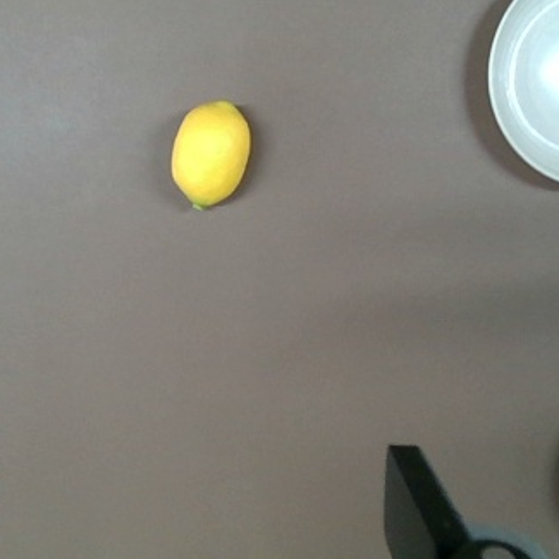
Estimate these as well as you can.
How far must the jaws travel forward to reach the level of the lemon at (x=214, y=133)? Something like 37.6 cm.
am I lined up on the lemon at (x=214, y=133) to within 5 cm no
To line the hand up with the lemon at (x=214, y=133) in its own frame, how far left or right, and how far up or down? Move 0.5 cm left and 10.3 cm up.
